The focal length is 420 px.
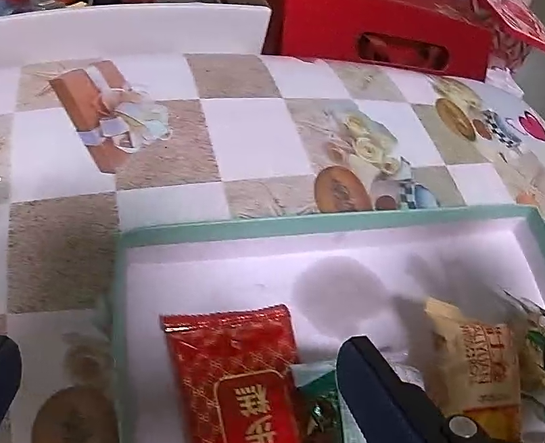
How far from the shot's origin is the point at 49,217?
19.7 centimetres

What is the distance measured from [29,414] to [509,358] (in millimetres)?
223

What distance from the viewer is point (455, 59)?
480 millimetres

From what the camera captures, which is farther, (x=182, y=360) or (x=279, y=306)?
(x=279, y=306)

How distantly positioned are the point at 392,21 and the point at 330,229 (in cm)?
32.0

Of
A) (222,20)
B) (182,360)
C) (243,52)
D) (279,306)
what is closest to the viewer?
(182,360)

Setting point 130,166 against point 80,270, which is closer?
point 80,270

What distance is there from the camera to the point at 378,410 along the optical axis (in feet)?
0.296

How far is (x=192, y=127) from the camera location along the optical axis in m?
0.254

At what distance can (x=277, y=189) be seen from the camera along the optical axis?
0.250 meters

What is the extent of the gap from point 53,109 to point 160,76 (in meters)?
0.079

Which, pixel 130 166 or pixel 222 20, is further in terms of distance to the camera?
pixel 222 20

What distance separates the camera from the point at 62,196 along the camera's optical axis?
205mm

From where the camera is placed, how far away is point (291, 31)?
0.379 metres

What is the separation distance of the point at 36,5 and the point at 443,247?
41.7 centimetres

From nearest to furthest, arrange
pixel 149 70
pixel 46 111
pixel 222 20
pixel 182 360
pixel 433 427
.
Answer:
pixel 433 427
pixel 182 360
pixel 46 111
pixel 149 70
pixel 222 20

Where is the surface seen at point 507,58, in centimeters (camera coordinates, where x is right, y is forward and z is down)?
(42.3, 59.8, -27.1)

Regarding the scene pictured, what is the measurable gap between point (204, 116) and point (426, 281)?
0.567 ft

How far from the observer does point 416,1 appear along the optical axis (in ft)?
1.421

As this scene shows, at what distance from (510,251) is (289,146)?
0.603ft

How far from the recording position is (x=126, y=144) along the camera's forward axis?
0.233 m

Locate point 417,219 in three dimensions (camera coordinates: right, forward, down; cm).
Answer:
(8.7, 23.7, -0.1)

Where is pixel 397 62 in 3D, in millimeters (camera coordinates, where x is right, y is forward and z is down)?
(155, 453, -183)
